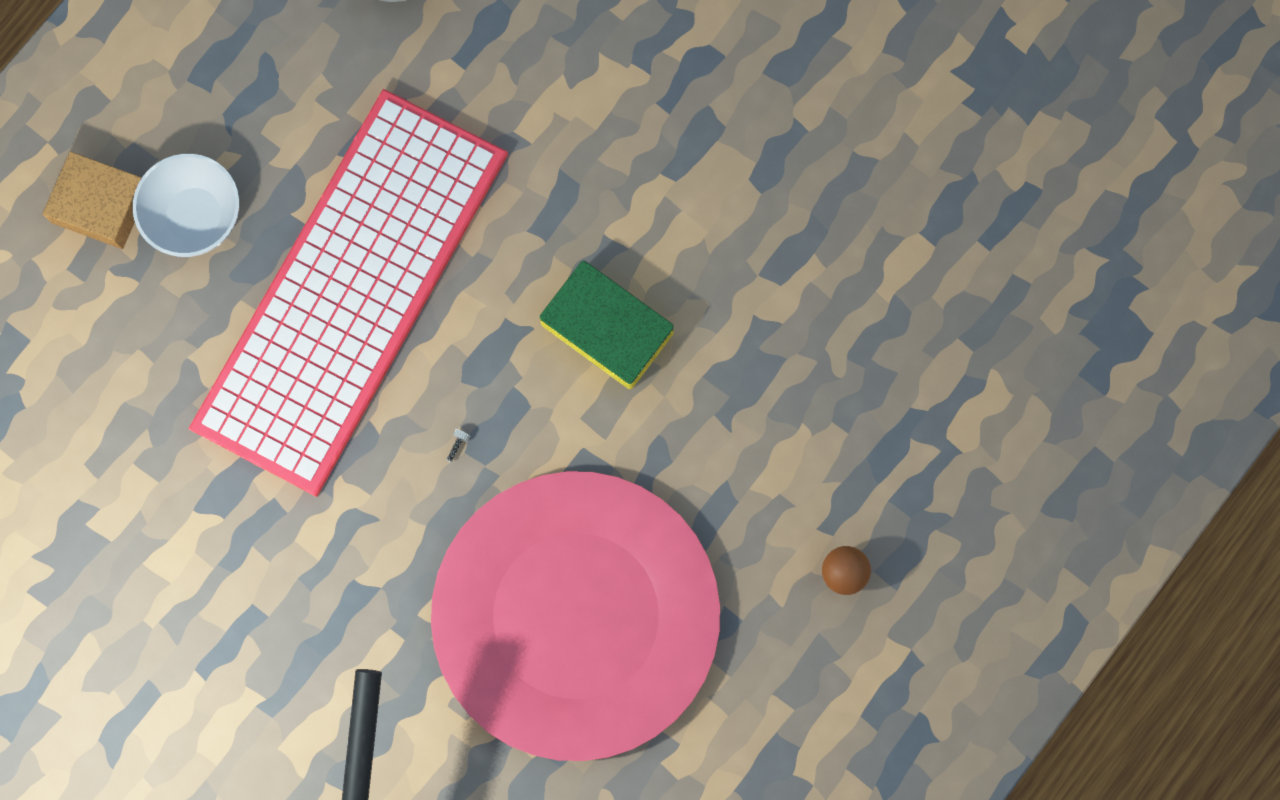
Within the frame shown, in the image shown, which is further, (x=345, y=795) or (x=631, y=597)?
(x=631, y=597)

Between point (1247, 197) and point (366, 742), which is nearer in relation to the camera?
point (366, 742)

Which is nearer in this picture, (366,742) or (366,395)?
(366,742)

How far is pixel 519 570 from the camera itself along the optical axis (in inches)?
73.48

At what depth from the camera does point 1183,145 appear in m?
1.94

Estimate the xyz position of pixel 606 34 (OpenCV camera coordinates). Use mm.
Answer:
(-31, -339, 1961)

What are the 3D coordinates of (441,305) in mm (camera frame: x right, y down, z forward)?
(-180, -86, 1915)

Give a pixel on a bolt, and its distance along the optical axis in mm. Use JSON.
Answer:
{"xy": [457, 443], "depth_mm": 1882}

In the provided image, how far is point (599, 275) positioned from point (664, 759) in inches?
16.96

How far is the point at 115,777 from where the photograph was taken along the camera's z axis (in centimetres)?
184.0

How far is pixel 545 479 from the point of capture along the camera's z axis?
1870 mm

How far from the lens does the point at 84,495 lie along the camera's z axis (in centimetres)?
188.6

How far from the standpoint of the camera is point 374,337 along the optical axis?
1893 mm

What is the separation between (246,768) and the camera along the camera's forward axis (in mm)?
1841

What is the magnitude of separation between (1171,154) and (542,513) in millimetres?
663

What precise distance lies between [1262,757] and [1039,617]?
0.94 metres

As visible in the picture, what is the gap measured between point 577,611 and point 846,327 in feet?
1.16

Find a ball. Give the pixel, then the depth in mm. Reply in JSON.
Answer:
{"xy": [846, 570], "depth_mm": 1826}

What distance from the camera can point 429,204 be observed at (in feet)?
6.28
